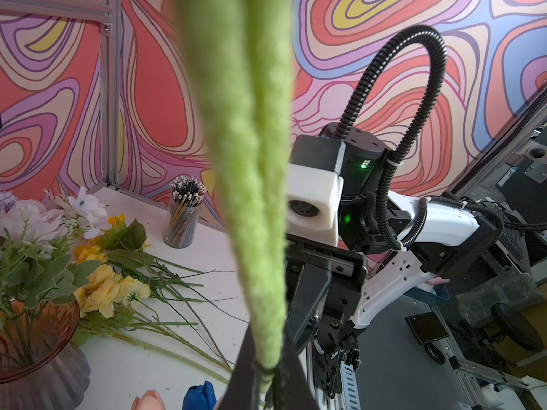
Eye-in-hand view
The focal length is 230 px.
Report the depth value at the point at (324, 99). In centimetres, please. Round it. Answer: Approx. 59 centimetres
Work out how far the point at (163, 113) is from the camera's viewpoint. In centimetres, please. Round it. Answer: Approx. 64 centimetres
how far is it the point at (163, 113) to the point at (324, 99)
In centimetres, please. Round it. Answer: Approx. 45 centimetres
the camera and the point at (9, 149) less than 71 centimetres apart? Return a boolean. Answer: True
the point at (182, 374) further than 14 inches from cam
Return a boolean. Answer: True
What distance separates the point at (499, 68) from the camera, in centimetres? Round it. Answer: Approx. 53 centimetres
